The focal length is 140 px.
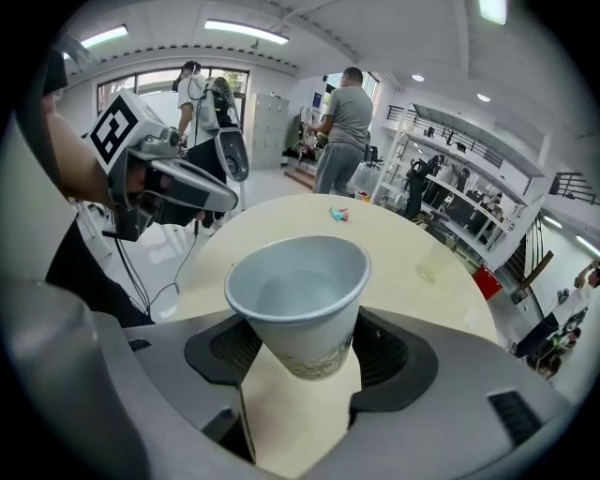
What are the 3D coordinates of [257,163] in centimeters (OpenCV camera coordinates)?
(-125.9, -192.9, 323.5)

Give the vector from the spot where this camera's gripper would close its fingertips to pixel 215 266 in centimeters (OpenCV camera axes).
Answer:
(-18.7, 0.5, 15.9)

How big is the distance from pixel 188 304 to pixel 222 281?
0.07 metres

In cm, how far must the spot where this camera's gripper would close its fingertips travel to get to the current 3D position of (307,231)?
32.5

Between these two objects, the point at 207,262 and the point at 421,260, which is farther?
the point at 421,260

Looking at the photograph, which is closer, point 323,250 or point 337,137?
point 323,250

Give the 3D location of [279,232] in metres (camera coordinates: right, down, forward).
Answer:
(-0.077, -0.021, 0.396)

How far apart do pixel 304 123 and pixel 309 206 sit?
4255 mm

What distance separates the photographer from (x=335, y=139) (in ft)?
3.40

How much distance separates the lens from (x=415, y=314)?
25.4 centimetres

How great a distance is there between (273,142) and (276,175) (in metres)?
0.92

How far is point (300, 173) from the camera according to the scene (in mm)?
3293

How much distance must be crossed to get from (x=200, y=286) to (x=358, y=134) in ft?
4.60

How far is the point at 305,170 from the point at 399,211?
237.6 centimetres

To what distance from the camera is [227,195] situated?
0.485 feet

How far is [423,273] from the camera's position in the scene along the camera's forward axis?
1.178 ft

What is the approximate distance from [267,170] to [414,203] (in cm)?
349.5

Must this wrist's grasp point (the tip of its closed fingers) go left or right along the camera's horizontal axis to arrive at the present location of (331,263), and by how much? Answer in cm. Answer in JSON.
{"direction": "right", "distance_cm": 2.4}

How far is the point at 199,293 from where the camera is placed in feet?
0.69

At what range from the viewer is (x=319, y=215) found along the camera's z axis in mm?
509

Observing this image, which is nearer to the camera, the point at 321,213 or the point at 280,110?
the point at 321,213

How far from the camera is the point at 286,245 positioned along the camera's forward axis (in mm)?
95

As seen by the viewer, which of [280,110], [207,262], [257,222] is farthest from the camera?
[280,110]

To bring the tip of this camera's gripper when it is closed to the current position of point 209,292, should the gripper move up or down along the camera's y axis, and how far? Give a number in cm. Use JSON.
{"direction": "down", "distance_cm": 4.4}

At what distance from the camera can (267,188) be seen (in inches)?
102.02

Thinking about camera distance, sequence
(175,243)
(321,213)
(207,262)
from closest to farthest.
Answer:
(207,262), (321,213), (175,243)

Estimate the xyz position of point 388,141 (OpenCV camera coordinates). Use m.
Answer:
(4.072, -4.905, 5.624)
